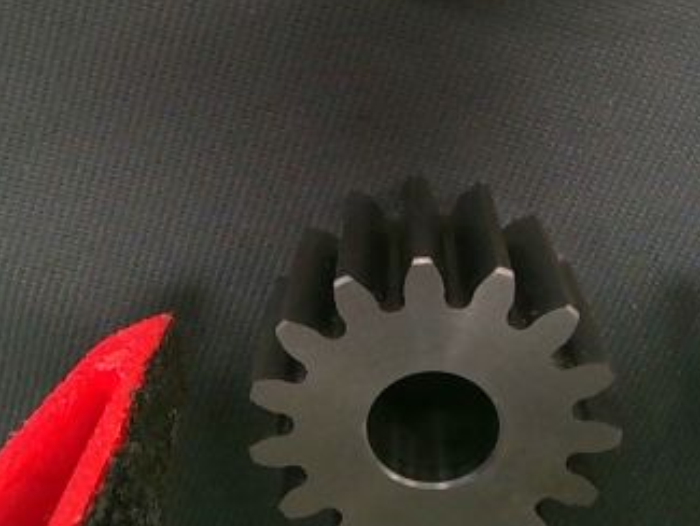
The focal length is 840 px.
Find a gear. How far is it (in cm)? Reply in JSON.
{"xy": [406, 440], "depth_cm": 10.3}
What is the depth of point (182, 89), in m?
0.11
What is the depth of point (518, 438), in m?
0.10
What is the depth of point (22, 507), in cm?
7.1
